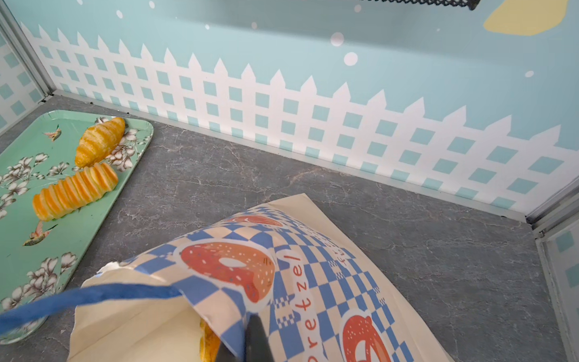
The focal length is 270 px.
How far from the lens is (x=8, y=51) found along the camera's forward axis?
0.583 meters

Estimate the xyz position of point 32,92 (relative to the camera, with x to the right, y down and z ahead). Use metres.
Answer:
(-0.731, -0.237, 0.660)

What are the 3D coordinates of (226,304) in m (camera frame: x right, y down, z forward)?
(-0.020, 0.036, 0.083)

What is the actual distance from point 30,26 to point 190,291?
0.871 m

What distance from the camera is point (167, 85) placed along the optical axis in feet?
1.938

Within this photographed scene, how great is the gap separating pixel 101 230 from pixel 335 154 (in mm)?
481

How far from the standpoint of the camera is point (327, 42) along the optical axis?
17.73 inches

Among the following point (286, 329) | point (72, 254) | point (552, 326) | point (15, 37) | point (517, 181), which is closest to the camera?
point (286, 329)

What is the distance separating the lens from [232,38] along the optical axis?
0.480 m

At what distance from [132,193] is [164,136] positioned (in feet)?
0.513

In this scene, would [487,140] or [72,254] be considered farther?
[487,140]

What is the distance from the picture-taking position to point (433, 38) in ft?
1.366

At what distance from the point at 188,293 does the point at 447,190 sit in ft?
1.999

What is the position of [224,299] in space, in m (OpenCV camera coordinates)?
(-0.021, 0.035, 0.084)

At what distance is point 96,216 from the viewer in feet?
1.467

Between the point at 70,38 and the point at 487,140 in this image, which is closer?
the point at 487,140

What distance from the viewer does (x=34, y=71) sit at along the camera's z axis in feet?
2.095

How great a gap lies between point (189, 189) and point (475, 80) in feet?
1.611

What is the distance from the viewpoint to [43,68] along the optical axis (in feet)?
2.149

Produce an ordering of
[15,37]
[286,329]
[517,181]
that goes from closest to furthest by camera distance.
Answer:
[286,329] < [517,181] < [15,37]

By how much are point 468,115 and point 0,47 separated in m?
1.020

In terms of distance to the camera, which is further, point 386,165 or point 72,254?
point 386,165

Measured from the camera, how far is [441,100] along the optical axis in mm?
473
